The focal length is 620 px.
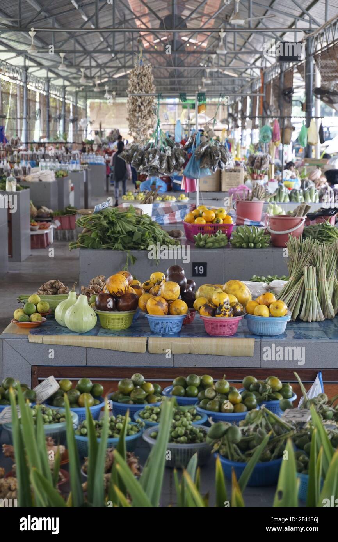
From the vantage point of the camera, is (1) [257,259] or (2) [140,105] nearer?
(1) [257,259]

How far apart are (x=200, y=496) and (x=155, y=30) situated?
12263 mm

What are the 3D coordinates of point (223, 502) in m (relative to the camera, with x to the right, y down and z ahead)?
(0.11, 0.48, 1.31)

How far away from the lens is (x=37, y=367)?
306 centimetres

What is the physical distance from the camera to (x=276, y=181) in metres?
10.7

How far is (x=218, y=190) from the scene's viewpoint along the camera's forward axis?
1002 cm

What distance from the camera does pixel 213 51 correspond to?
1603 cm

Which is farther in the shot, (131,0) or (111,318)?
(131,0)

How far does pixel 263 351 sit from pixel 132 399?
0.95m

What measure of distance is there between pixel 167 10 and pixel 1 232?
14667 mm

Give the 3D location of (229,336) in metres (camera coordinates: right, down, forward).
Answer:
(0.29, 0.32, 3.04)

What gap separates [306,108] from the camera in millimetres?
13922

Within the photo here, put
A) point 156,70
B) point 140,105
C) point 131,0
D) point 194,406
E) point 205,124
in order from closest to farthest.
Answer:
point 194,406
point 205,124
point 140,105
point 131,0
point 156,70

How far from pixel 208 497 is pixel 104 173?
1868 cm

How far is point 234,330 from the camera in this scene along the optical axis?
3047 millimetres

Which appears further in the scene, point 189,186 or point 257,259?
point 189,186

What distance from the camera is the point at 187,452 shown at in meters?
1.89

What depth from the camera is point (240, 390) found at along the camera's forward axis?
2355 millimetres

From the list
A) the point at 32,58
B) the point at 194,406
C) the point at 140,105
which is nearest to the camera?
the point at 194,406

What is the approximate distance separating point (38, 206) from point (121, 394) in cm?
917

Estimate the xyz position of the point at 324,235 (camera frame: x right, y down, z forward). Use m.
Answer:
(1.23, -0.28, 4.96)

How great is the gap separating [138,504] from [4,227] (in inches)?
299
